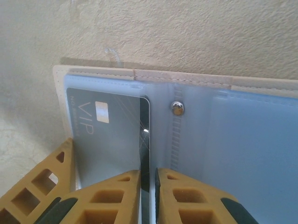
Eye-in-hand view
**The gripper tips — how far from the dark grey VIP credit card @ 107,140?
A) 2.5 inches
B) 1.2 inches**
B

**How far does the hand have to reach forward to get level with the metal snap @ 177,107?**
0.2 inches.

**The metal snap @ 177,107 — how much sideways and how much up or down to line up?
A) right: 0.5 inches, down: 1.4 inches
B) right: 0.5 inches, up: 1.4 inches**
B

